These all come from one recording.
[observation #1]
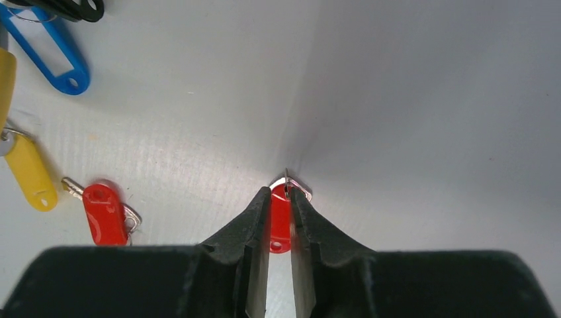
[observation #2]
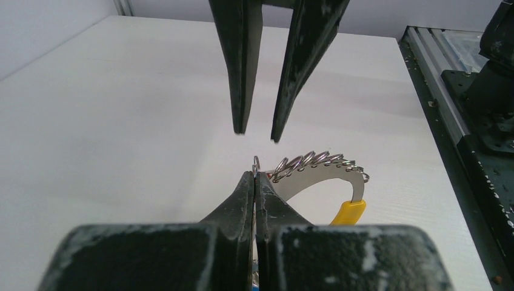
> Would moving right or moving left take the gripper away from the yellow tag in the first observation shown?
Right.
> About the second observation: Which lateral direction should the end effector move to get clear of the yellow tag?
Left.
